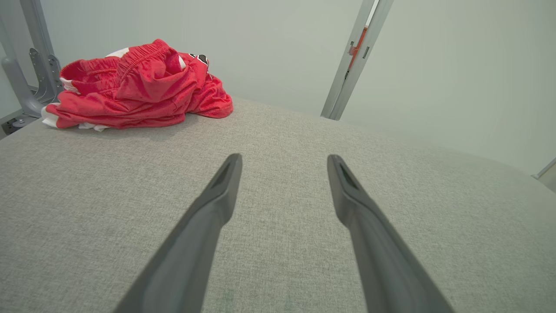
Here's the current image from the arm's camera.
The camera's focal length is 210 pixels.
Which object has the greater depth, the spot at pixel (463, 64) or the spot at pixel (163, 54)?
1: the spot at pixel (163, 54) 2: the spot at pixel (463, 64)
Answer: 2
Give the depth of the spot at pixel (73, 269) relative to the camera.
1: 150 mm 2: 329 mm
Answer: 1
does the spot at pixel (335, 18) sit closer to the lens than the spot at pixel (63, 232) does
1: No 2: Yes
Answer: 1
